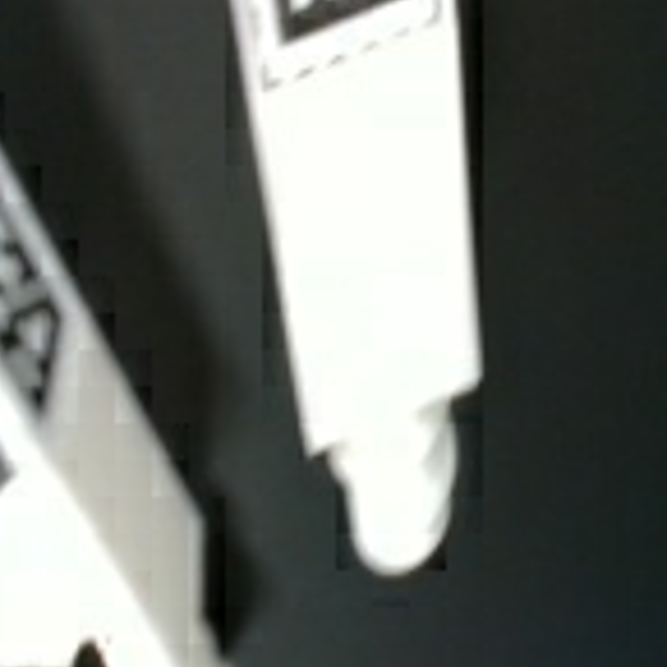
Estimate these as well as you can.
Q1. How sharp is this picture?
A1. It is blurry and low in detail, with the white areas looking overexposed.

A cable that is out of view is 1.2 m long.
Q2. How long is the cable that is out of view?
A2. 1.2 m

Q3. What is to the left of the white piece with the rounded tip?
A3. Another pale piece with dark markings on it is to its left.

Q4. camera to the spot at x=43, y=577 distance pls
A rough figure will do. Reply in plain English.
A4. The image puts the spot at x=43, y=577 at a depth of 127 mm.

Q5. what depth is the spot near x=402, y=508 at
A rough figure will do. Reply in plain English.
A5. The z-distance from the camera to the spot near x=402, y=508 is 136 mm.

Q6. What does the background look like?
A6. It is a plain, dark grey to nearly black surface.

